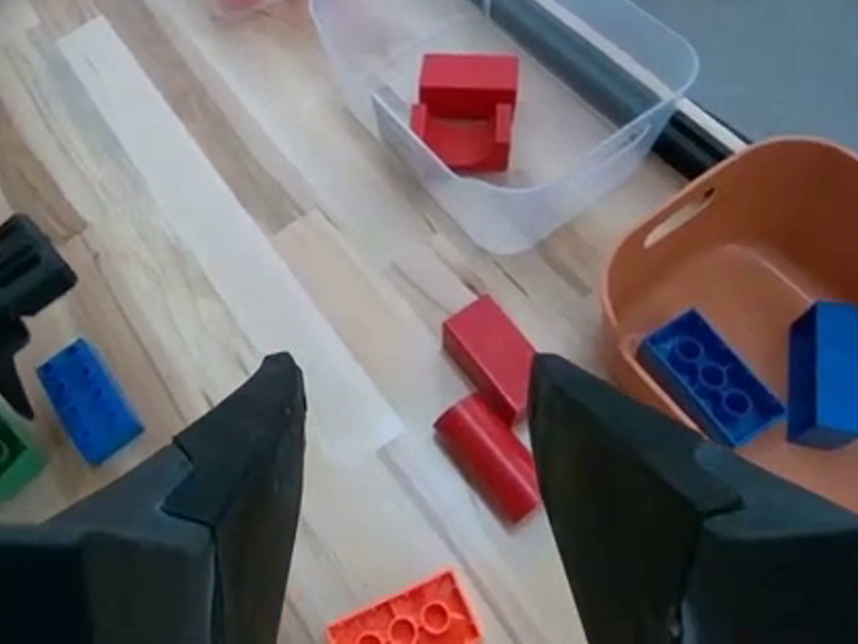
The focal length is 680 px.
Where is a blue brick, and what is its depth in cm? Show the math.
Location: (827, 332)
Edge pixels: (829, 301), (829, 447)
Span in pixels = 447 − 301 = 146 px
Real span ≈ 6.9 cm
Depth = focal length × real span / span in pixels = 680 × 6.9 / 146 = 32.1 cm
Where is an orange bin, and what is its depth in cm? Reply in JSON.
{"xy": [790, 230], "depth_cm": 35.5}
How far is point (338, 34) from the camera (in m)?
0.500
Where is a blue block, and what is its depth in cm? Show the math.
Location: (698, 369)
Edge pixels: (681, 407), (736, 357)
Span in pixels = √((736 − 681)² + (407 − 357)²) = 74 px
Real span ≈ 3.6 cm
Depth = focal length × real span / span in pixels = 680 × 3.6 / 74 = 33.1 cm
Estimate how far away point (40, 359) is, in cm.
40.9
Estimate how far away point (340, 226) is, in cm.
42.5
